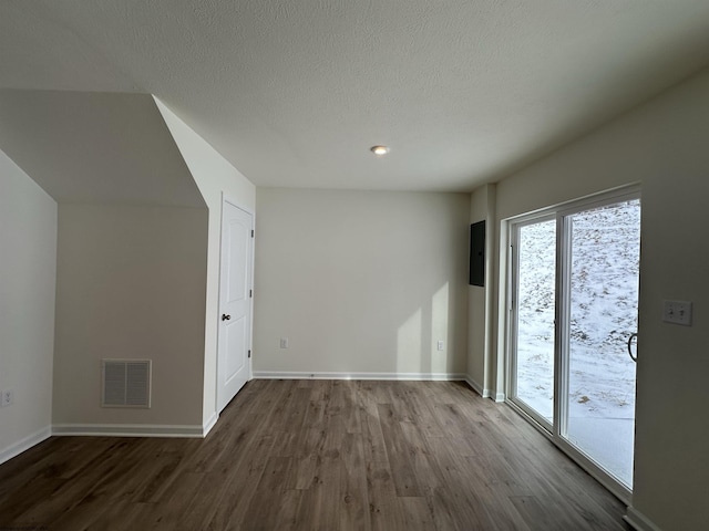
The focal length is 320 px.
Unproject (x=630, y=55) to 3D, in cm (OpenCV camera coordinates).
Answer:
(120, -91, 139)

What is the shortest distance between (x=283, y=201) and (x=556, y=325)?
313cm

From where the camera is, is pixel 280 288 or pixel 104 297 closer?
pixel 104 297

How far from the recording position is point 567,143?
236 cm

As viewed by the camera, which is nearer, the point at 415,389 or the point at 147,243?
the point at 147,243

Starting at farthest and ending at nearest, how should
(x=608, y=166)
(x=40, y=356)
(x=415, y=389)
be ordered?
(x=415, y=389) > (x=40, y=356) > (x=608, y=166)

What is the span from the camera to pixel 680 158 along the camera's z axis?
158 centimetres

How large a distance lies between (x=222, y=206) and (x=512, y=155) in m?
2.53

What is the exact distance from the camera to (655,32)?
4.11 ft

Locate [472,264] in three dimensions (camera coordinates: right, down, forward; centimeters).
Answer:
(144, -1, 389)

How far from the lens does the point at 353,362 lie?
3961 millimetres

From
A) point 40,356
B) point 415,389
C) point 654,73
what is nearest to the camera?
point 654,73

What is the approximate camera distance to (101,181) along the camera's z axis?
2365mm

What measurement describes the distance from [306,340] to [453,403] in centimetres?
181

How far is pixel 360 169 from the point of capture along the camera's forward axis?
3.15 m

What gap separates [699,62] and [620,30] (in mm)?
541

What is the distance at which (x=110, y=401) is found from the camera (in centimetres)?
257

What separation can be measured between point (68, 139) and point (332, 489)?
279 cm

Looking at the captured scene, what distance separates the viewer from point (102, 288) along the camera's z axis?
8.41ft

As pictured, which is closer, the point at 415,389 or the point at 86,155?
the point at 86,155

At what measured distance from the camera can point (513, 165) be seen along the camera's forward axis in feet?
9.55

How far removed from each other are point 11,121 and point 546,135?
3438mm

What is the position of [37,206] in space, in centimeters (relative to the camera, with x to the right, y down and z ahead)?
(-236, -44, 238)
